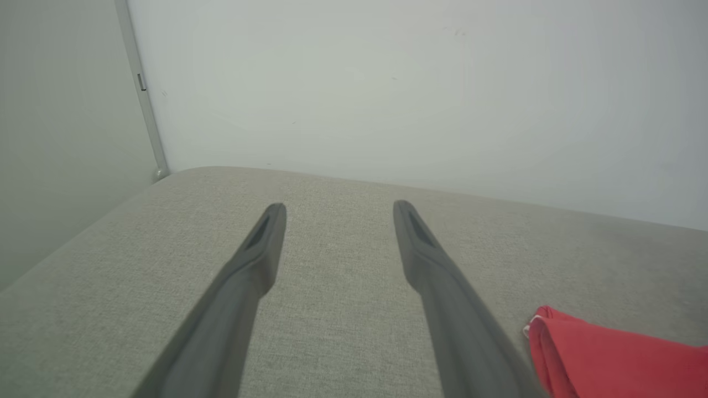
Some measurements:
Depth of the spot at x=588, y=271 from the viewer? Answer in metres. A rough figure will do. Roughly 0.31 m.
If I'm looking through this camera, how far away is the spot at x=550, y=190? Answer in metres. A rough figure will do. Roughly 0.63 m.
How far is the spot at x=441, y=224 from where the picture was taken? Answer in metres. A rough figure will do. Roughly 0.37 m.
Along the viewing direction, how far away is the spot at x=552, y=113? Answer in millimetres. Roughly 552 mm.
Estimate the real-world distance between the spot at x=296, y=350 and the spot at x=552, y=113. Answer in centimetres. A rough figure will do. Roughly 64 cm.
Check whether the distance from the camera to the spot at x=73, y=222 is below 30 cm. No.
